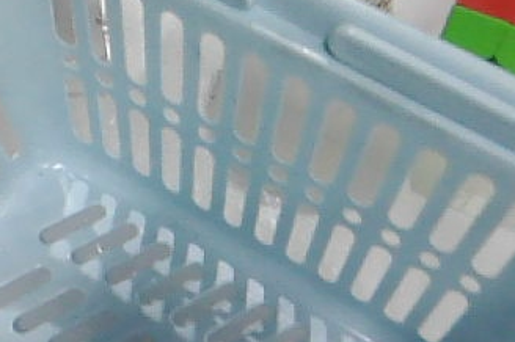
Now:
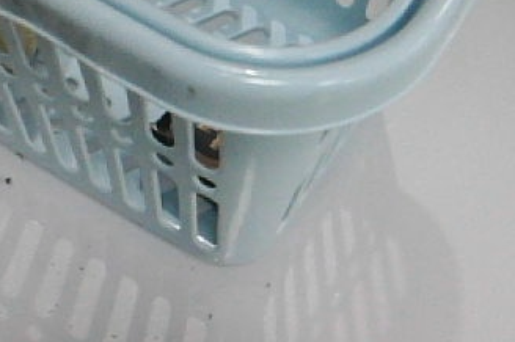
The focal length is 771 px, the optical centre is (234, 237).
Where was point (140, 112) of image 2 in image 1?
out of view
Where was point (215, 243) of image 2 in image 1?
out of view
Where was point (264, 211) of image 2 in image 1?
out of view
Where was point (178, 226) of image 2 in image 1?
out of view
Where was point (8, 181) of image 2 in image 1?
out of view
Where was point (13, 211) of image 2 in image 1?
out of view
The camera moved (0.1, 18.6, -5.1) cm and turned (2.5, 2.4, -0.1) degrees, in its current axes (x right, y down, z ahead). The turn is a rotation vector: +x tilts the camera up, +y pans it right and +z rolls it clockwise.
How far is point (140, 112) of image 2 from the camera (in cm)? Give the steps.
In image 1: out of view, so can't triangulate
Depth ≈ 27.8 cm
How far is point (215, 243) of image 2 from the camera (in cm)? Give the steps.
In image 1: out of view, so can't triangulate
Depth ≈ 36.0 cm
